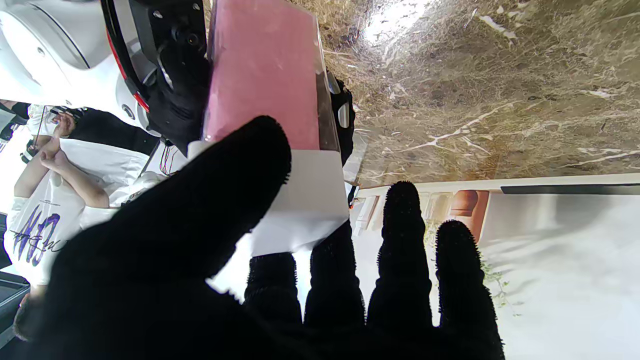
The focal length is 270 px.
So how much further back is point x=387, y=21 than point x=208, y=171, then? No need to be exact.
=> About 23 centimeters.
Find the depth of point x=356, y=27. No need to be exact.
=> About 32 centimeters.
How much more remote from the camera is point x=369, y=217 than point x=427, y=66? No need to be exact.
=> About 74 centimeters.
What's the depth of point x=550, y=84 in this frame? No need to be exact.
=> About 29 centimeters.
